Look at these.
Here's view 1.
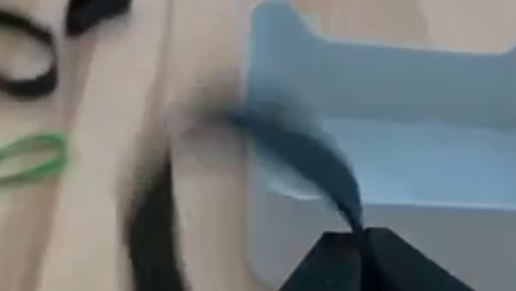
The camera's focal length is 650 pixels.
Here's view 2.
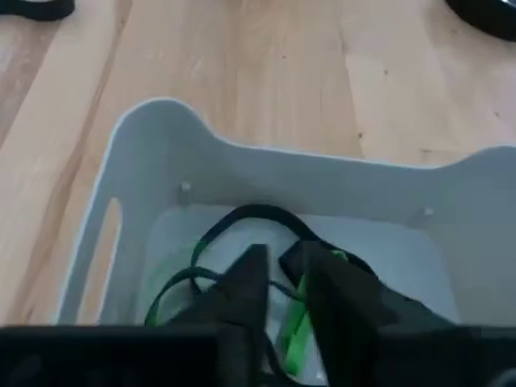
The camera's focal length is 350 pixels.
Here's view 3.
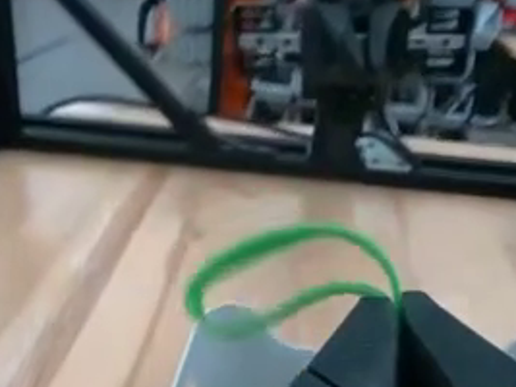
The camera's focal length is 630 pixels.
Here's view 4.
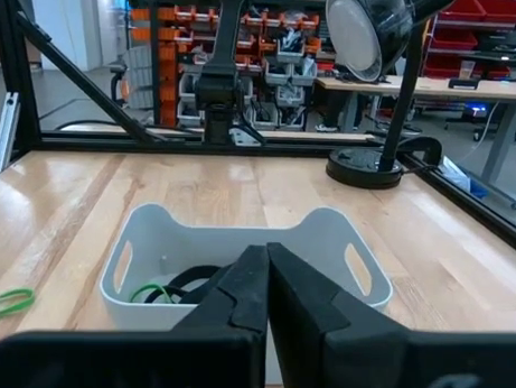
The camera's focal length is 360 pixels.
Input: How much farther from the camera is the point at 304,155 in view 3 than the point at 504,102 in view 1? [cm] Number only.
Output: 31.1
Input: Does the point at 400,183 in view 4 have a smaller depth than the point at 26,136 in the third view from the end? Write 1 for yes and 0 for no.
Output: 0
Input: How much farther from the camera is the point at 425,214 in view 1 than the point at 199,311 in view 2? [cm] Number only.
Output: 18.8
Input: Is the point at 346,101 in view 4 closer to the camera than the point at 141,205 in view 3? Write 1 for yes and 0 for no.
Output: 0
